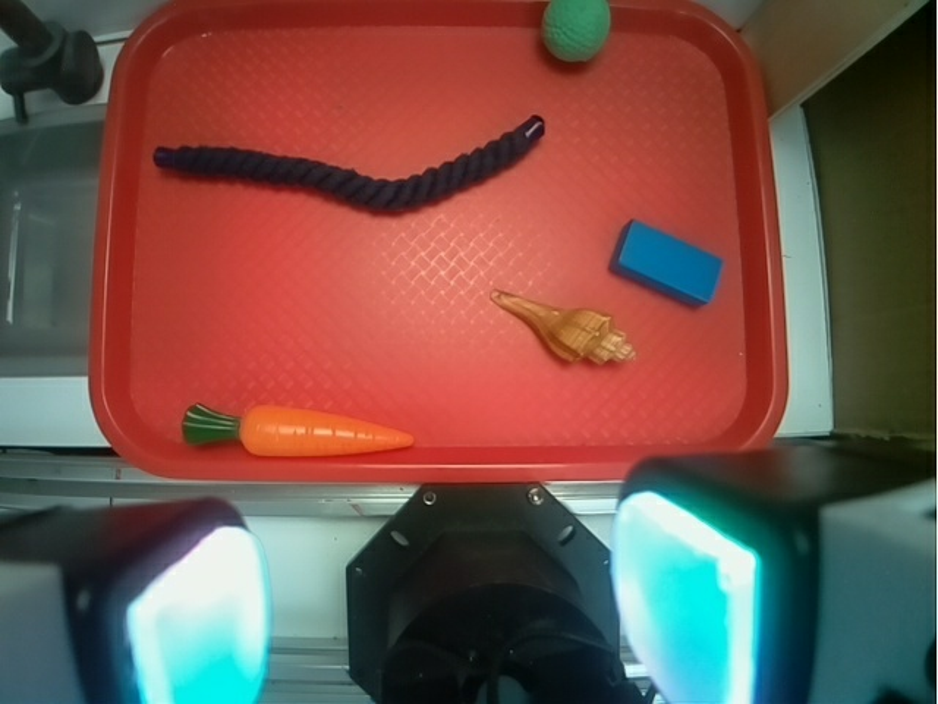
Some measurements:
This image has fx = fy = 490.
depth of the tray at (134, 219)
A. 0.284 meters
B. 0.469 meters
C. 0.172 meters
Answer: A
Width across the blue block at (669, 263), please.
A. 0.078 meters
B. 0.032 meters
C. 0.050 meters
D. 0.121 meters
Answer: B
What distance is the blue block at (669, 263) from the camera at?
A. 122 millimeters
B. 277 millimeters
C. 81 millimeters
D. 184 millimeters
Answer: B
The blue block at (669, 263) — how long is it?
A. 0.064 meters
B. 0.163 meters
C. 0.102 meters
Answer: A
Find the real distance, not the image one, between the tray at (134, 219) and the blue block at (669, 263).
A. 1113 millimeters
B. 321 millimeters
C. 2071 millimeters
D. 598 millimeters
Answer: B
